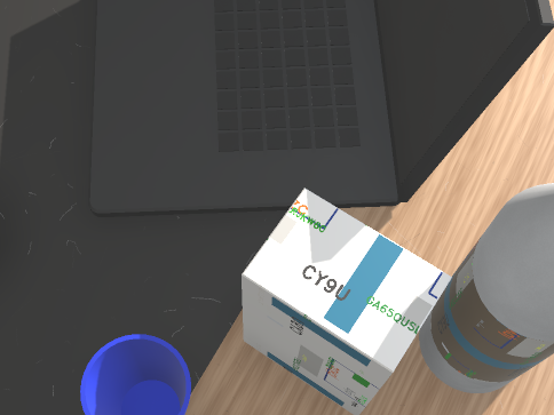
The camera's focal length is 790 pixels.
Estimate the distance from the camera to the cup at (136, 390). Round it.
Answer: about 55 centimetres
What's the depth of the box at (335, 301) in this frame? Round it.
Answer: about 43 centimetres
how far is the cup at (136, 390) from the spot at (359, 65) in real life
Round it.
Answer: about 31 centimetres
